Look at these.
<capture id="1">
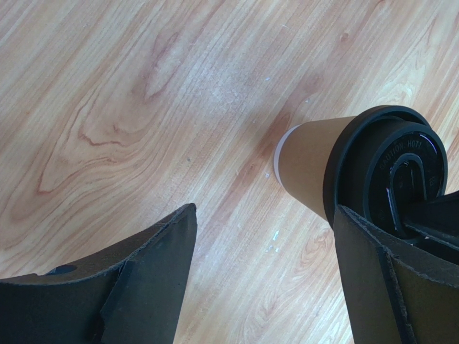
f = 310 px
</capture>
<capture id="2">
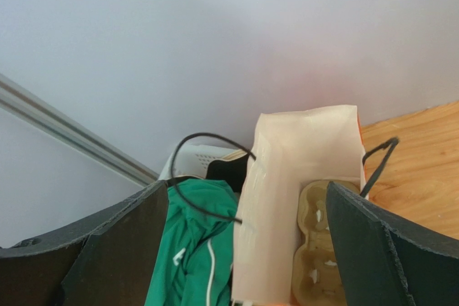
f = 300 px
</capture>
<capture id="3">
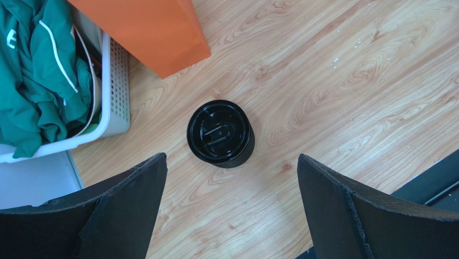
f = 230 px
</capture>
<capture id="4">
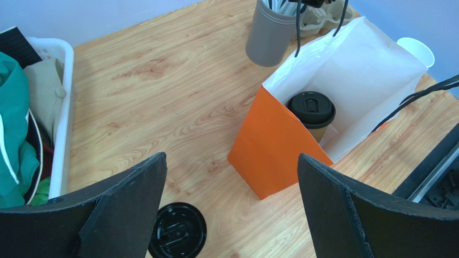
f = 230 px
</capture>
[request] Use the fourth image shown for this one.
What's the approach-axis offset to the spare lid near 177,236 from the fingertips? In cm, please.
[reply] Around 2.3 cm
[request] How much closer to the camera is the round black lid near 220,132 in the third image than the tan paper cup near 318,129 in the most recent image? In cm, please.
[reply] 8.2 cm
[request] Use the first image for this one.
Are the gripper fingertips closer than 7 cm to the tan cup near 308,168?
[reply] Yes
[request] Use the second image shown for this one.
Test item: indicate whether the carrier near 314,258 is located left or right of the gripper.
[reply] Right
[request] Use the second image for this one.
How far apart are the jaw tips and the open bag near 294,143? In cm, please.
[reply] Around 28.1 cm
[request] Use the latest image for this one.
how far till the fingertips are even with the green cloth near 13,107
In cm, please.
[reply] Around 13.9 cm
